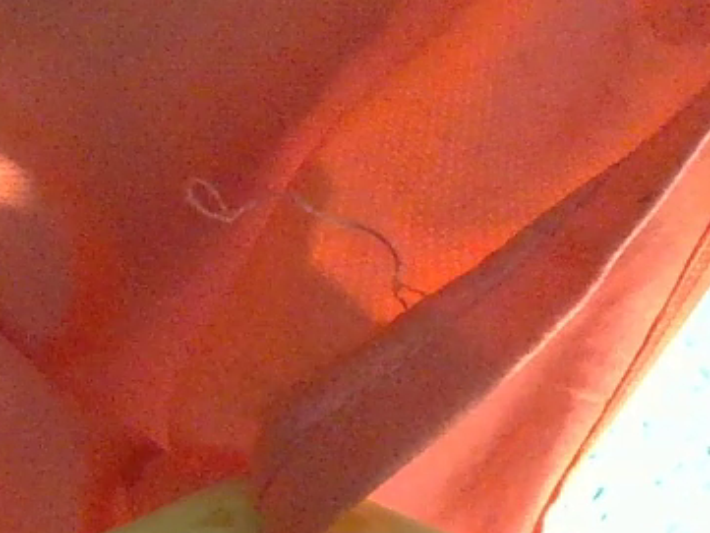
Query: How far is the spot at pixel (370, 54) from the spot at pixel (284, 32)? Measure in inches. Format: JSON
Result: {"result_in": 0.9}
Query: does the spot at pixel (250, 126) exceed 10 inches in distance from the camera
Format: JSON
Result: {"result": false}
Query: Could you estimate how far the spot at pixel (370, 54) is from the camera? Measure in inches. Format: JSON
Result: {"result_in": 7.3}
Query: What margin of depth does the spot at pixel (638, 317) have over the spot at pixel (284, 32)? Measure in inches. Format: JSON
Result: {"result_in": 2.8}
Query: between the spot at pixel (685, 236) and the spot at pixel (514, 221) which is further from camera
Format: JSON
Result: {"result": "spot at pixel (685, 236)"}
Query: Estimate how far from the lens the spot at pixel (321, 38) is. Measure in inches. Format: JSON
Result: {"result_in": 7.0}
